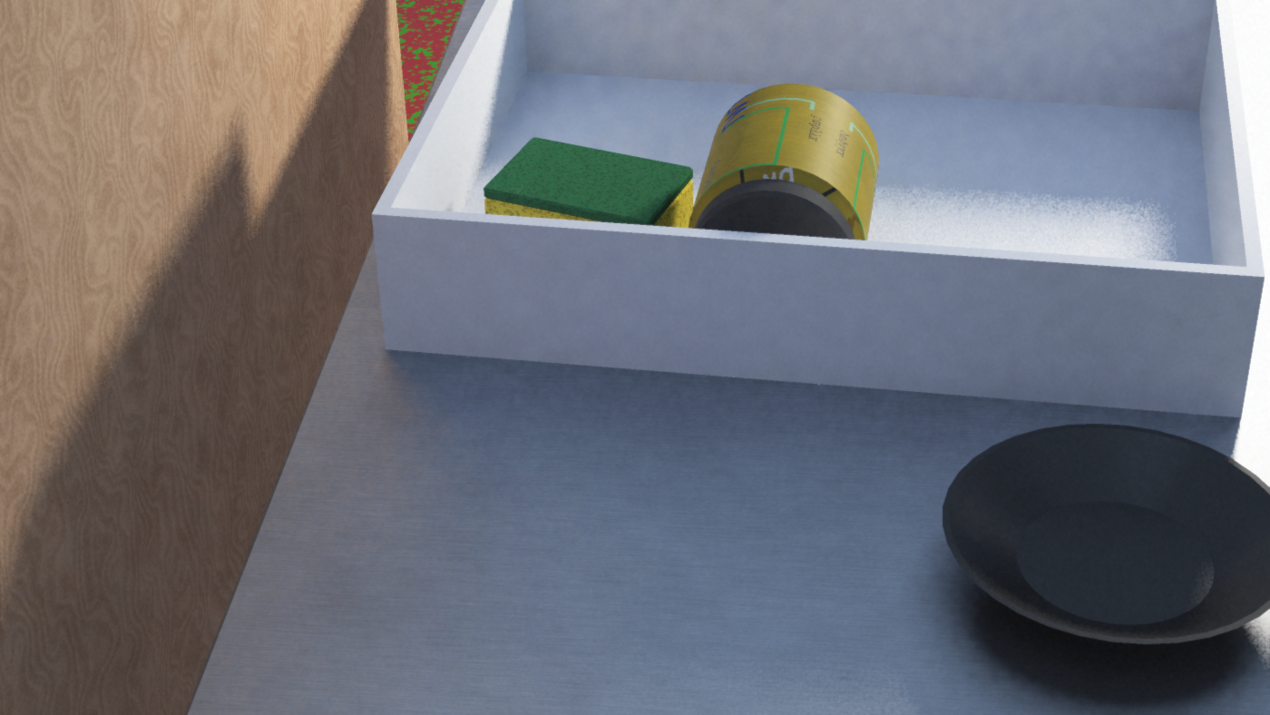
Prompt: Answer this for the image: the plate at [1114, 533] closer to the camera than the surface at [1040, 132]? Yes or no?
Response: yes

Prompt: What's the length of the vector from the surface at [889, 53] to the plate at [1114, 533]? Tell me briefly.
Response: The distance is about 410 millimeters.

Prompt: which is deeper the surface at [404, 142] or the surface at [889, 53]
Tell me briefly.
Response: The surface at [404, 142], it's more distant.

Prompt: What's the z-distance of the surface at [163, 99] from the camera? Tell me briefly.
Response: About 1076 millimeters.

Prompt: Estimate the distance between the camera and the surface at [408, 280]. Tell me briefly.
Response: Approximately 1023 millimeters.

Prompt: So is the surface at [1126, 636] further from the camera than 600 millimeters, would you say? Yes or no?
Response: yes

